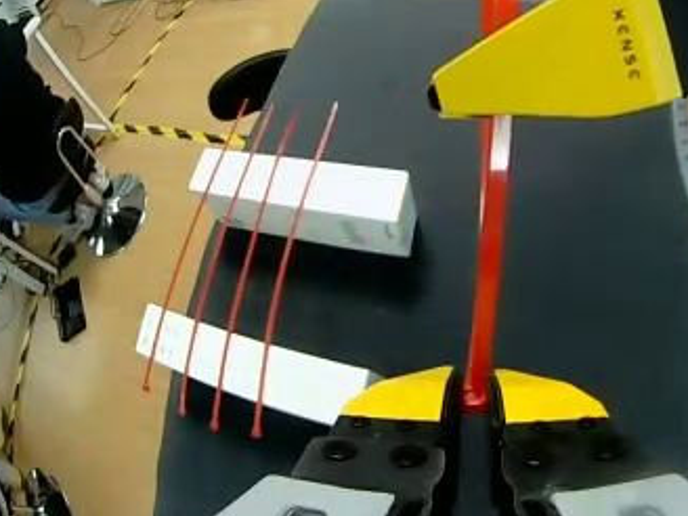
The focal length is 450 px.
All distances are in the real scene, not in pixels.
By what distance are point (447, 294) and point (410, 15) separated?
0.53m

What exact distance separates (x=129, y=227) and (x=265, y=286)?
1.38m

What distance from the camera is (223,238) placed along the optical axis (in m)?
0.64

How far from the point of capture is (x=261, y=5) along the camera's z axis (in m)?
2.05

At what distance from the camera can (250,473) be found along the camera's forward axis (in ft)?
1.70

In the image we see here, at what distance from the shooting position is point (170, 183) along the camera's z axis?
174.6 cm

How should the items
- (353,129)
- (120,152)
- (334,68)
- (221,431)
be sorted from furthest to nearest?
(120,152) > (334,68) > (353,129) > (221,431)

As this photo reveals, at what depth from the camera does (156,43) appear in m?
2.17

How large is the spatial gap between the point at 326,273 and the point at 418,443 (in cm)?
50.9

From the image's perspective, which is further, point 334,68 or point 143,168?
point 143,168

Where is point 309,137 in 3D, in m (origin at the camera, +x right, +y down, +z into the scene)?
(-0.058, -0.181, 0.668)

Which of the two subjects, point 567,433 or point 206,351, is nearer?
point 567,433

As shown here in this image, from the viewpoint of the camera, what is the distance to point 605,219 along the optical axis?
1.681 ft

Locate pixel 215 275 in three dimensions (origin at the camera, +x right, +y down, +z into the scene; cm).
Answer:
(-18.6, 3.0, 62.0)

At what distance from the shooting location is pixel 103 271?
66.36 inches

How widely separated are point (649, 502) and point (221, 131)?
1.90 metres

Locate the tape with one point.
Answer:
[491, 231]

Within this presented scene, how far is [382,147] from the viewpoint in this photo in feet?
2.07
